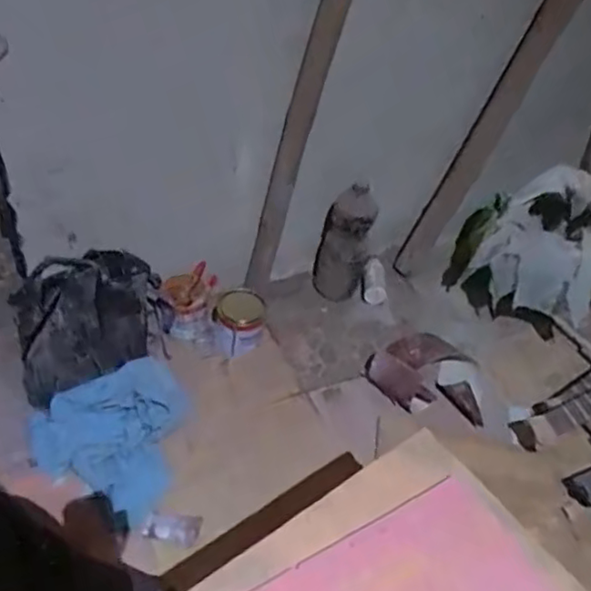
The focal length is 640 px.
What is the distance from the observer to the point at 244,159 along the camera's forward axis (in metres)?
1.386

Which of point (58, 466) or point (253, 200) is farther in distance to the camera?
point (253, 200)

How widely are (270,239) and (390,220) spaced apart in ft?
0.983

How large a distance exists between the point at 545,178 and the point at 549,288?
0.815 feet

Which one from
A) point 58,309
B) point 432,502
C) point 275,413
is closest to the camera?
point 432,502

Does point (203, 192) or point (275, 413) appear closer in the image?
point (275, 413)

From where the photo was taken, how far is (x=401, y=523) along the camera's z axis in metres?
0.717

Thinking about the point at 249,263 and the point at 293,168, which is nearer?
the point at 293,168

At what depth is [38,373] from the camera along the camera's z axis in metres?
1.167

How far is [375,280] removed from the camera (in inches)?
62.11

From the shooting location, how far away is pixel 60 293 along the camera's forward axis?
110.5 centimetres

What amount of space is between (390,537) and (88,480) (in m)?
0.632

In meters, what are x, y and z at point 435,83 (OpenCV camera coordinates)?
(0.293, -0.447, 1.394)

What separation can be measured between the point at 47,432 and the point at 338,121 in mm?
855

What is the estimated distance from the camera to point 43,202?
1311 mm

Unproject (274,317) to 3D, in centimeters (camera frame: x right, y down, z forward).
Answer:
(-5.3, 5.4, 155.7)

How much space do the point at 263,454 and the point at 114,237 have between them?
611 mm

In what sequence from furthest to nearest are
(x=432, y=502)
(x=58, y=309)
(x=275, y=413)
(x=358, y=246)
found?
(x=358, y=246)
(x=275, y=413)
(x=58, y=309)
(x=432, y=502)

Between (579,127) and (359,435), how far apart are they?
0.970 meters

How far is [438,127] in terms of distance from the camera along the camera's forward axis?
148.2 cm

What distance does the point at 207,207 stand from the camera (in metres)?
1.476

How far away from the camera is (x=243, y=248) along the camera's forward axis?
60.94 inches

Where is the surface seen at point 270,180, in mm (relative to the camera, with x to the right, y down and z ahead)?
(-56, -254, 1420)
